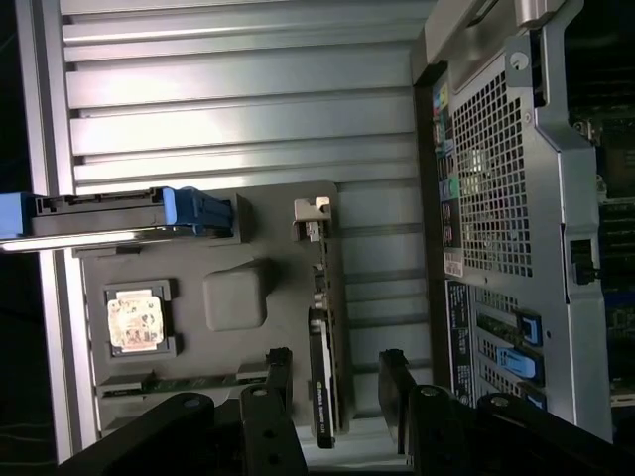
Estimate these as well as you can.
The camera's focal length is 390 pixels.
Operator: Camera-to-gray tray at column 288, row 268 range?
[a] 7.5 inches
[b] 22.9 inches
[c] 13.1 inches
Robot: c
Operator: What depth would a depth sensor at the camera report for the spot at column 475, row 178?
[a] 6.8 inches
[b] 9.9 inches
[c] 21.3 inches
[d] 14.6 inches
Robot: b
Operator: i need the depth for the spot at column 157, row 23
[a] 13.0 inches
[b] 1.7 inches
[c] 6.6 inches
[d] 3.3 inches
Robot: a
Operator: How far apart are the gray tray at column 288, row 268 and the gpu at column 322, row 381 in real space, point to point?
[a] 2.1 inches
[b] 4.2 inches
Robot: b
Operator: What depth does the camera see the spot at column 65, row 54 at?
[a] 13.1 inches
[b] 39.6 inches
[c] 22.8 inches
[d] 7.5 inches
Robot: a
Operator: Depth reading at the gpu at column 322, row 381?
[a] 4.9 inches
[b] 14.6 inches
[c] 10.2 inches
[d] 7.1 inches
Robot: c
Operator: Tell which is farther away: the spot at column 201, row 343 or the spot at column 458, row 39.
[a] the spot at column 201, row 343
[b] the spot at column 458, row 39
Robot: a
